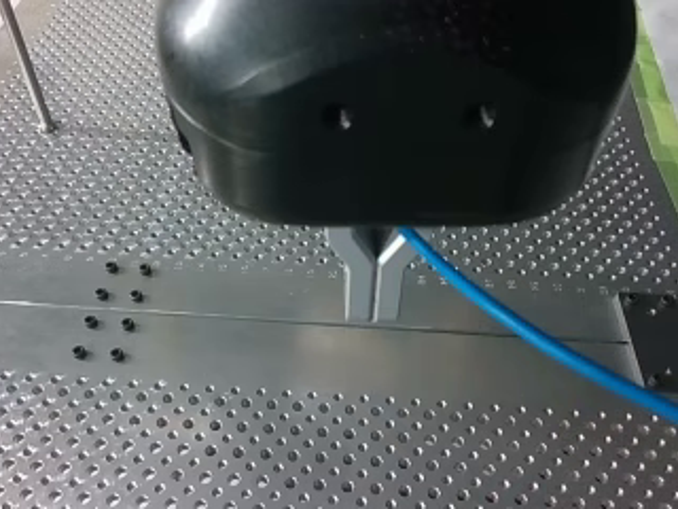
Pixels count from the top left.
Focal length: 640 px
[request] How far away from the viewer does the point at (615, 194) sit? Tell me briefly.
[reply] Roughly 66.2 cm from the viewpoint.
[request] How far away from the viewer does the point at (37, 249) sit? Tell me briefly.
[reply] Roughly 58.4 cm from the viewpoint.
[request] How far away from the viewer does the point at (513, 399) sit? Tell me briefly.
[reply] Roughly 49.9 cm from the viewpoint.
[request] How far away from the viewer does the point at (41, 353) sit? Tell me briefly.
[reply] Roughly 51.0 cm from the viewpoint.
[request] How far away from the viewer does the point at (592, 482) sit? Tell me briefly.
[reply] Roughly 45.7 cm from the viewpoint.
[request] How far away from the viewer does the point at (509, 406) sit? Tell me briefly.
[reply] Roughly 49.5 cm from the viewpoint.
